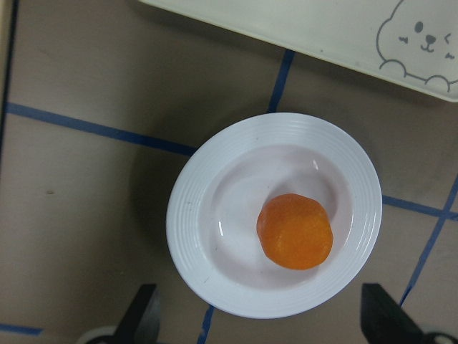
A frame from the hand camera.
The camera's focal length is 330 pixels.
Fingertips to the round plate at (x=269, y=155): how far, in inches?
I'd put it at 7.2 in.

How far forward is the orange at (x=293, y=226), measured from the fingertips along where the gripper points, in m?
I'd say 0.140 m.

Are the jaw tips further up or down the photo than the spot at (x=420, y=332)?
In the photo, the jaw tips appear further up.

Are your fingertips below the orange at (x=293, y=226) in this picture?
Yes.

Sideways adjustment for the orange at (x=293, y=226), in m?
Roughly 0.043 m to the right.

